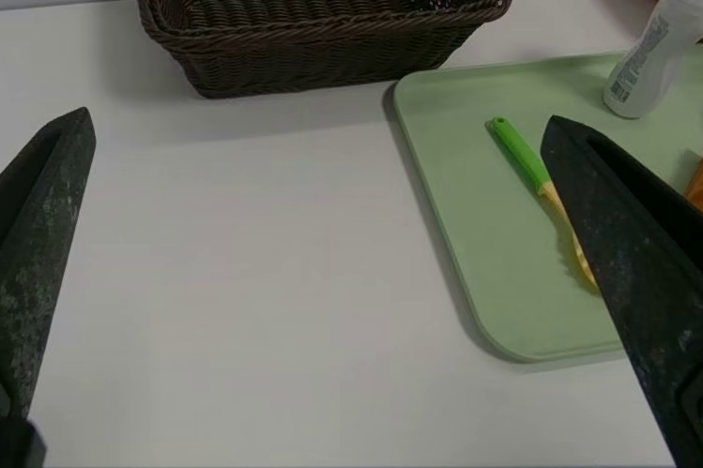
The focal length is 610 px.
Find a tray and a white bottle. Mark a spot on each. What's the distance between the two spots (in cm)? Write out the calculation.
Tray: pixel (543, 320), depth ≈ 40.1 cm
White bottle: pixel (689, 8), depth ≈ 43.1 cm
Offset in the image plane ≈ 24.6 cm
Depth offset = 43.1 - 40.1 = 3.0 cm
Distance = sqrt(offset in the image plane^2 + depth offset^2) = sqrt(24.6^2 + 3.0^2) = 24.8 cm
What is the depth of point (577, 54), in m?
0.579
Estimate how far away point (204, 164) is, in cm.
49.1
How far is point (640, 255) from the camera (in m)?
0.091
